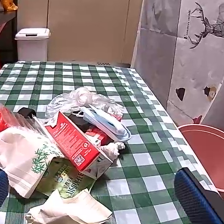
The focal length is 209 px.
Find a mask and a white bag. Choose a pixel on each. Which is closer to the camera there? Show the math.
Mask: pixel (107, 122), depth ≈ 36.3 cm
White bag: pixel (21, 158), depth ≈ 27.1 cm
Compare the depths: 27.1 < 36.3
Answer: white bag
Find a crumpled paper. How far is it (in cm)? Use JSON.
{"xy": [67, 212], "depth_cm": 20.7}
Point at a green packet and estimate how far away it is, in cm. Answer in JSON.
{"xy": [65, 183], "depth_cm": 29.2}
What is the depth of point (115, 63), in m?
1.538
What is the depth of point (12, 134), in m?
0.283
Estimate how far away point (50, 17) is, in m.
1.276
